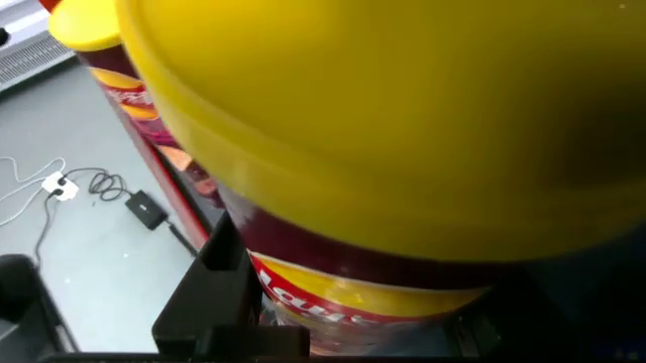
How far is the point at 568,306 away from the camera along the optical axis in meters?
0.280

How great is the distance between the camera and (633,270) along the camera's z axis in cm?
28.7

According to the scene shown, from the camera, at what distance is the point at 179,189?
394 mm

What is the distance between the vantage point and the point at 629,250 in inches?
11.65
